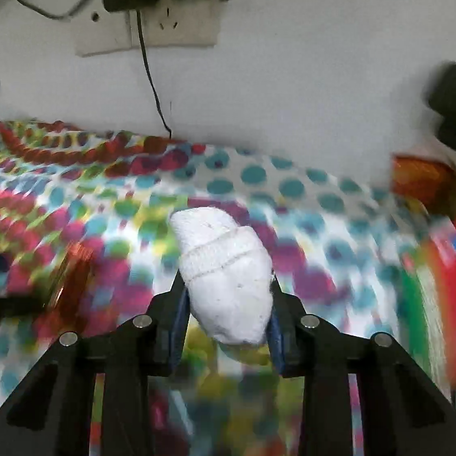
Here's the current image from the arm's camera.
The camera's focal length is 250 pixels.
Between the rolled white sock at 222,271 and the orange packet at 420,177, which would max() with key set to pixel x return, the orange packet at 420,177 or the rolled white sock at 222,271?
the orange packet

Putting the orange packet at 420,177 into the spot the rolled white sock at 222,271 currently occupies means moving it which way in the image, right or left?
left

